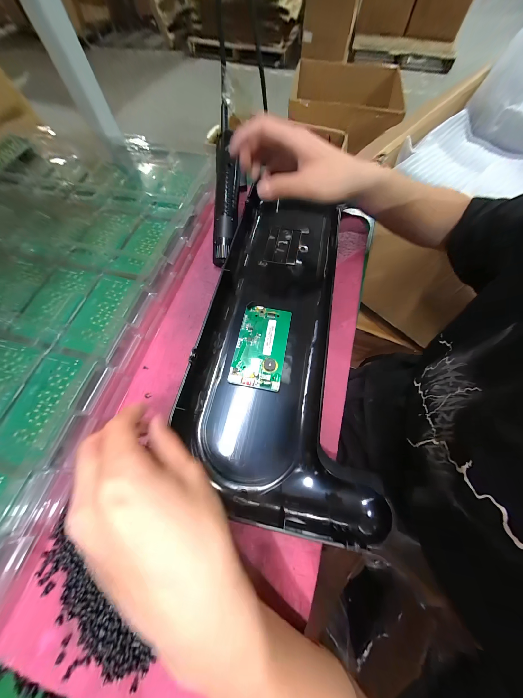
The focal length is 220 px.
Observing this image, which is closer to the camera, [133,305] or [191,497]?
[191,497]

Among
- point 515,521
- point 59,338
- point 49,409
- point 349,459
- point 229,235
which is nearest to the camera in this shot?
point 515,521

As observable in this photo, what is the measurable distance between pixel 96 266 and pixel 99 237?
0.059 metres

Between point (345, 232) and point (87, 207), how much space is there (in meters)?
0.415

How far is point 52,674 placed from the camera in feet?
0.554

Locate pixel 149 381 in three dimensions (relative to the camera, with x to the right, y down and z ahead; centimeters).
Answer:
(-13.3, 3.9, 26.5)

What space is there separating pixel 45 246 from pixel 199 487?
1.321 ft

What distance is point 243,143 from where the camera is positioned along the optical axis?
25.4cm

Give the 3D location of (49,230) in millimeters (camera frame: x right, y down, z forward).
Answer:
(-317, -176, 334)

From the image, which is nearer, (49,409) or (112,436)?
(112,436)

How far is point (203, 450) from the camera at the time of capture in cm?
23.2

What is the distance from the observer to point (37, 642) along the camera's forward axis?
17.6 centimetres

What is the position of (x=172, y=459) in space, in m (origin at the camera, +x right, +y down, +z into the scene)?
(-0.061, 0.076, 0.154)

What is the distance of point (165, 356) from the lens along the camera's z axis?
0.917 feet

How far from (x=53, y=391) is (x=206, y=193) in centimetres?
33.8

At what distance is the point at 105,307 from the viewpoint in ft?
0.916

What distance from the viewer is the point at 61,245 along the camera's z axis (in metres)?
0.321

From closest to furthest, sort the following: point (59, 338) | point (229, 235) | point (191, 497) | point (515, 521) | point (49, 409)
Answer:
1. point (191, 497)
2. point (515, 521)
3. point (49, 409)
4. point (59, 338)
5. point (229, 235)

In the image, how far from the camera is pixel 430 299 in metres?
0.498

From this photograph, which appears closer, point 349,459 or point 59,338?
point 59,338

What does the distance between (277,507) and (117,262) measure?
350mm

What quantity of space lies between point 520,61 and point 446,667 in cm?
104.3

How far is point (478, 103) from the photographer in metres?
0.538
